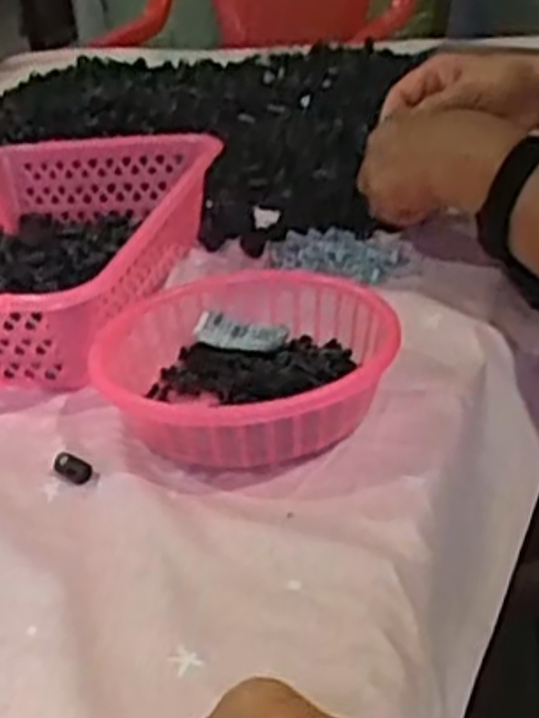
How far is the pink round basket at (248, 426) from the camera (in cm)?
61.8
